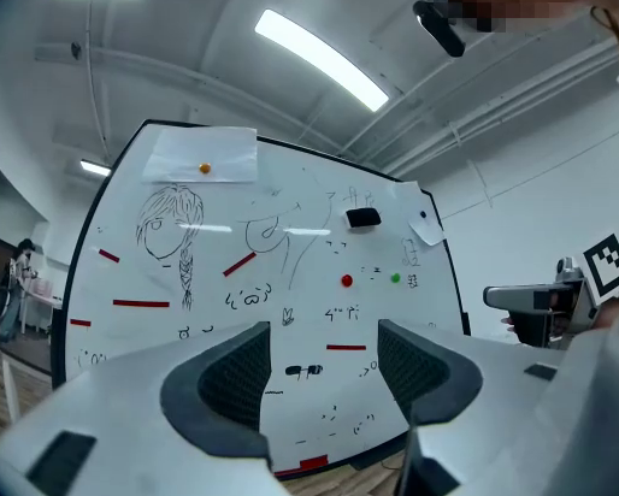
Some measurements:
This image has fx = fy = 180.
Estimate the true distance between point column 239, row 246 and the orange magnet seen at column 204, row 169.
Approximately 231 mm.
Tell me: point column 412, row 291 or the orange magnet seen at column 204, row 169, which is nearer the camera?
The orange magnet seen at column 204, row 169.
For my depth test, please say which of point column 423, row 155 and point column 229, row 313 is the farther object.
Point column 423, row 155.
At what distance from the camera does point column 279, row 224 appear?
Approximately 445 mm.
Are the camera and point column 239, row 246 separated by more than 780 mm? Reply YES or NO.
NO.
